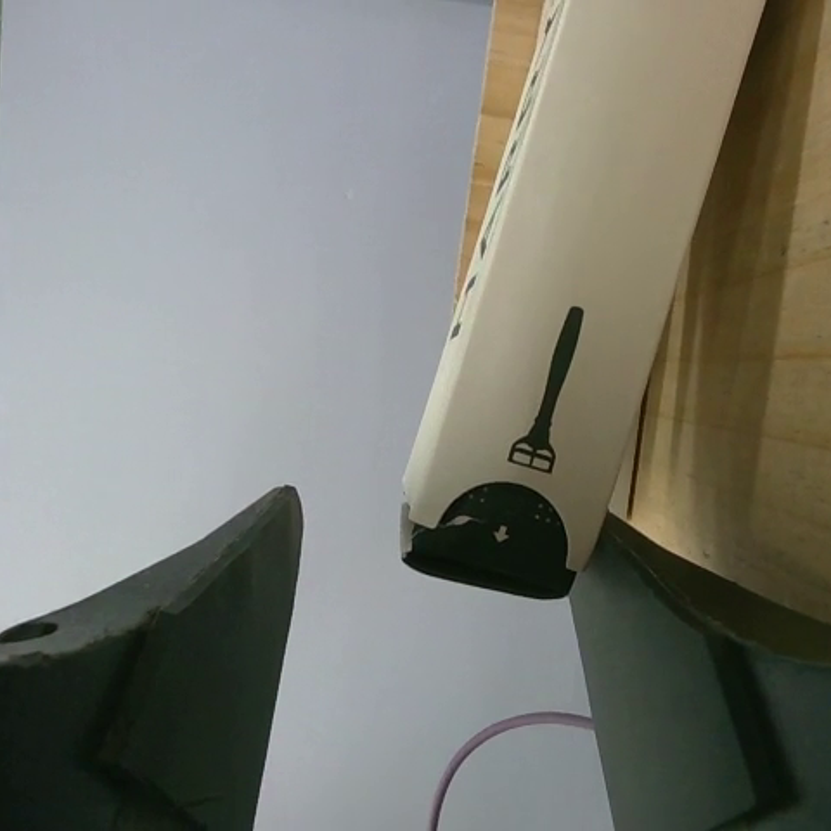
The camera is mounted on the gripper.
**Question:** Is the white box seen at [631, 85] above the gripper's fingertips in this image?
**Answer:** Yes.

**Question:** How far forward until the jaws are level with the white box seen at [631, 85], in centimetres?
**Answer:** I'd say 2.5 cm.

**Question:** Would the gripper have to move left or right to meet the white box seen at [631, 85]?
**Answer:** right

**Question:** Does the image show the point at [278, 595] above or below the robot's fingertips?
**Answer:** The point at [278, 595] appears below the robot's fingertips in the image.

